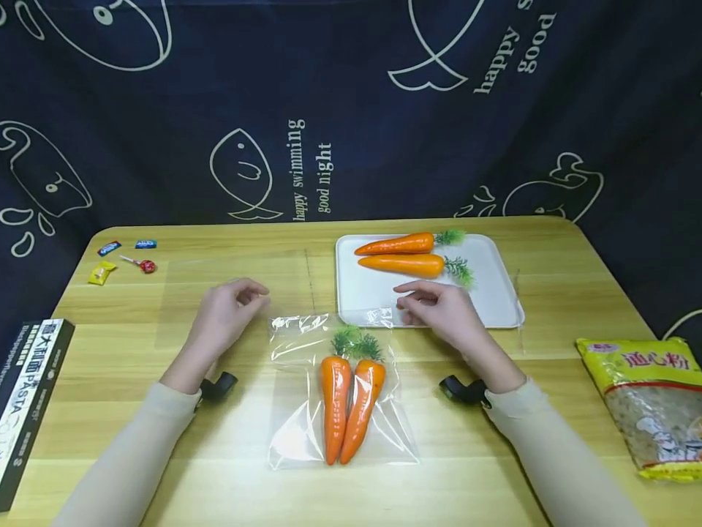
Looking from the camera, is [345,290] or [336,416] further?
[345,290]

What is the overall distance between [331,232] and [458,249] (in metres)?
0.246

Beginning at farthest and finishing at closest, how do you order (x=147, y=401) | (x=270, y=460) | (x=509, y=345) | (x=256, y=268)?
(x=256, y=268)
(x=509, y=345)
(x=270, y=460)
(x=147, y=401)

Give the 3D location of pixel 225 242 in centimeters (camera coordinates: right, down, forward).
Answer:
(-25.7, -4.9, 67.5)

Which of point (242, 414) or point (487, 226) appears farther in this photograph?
point (487, 226)

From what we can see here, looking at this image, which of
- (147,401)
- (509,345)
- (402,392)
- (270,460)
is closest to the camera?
(147,401)

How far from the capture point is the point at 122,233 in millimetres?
665

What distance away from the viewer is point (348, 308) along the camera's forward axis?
584 millimetres

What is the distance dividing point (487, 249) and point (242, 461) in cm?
56.0

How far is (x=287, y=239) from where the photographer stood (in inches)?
27.17

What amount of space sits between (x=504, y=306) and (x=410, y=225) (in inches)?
9.55

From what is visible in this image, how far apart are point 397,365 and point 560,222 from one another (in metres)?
0.499

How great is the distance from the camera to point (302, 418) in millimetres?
472

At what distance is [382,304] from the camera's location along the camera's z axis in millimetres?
580

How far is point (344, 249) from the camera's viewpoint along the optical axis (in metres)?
0.668

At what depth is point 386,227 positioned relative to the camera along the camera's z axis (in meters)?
0.727

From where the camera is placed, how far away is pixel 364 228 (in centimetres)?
72.7

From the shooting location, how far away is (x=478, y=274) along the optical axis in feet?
2.140

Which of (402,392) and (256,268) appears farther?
(256,268)

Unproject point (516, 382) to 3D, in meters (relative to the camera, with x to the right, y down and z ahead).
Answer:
(0.194, 0.157, 0.441)

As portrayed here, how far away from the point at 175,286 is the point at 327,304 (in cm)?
28.6

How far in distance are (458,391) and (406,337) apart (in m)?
0.113

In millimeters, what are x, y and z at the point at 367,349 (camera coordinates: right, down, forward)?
(24, 144, 530)
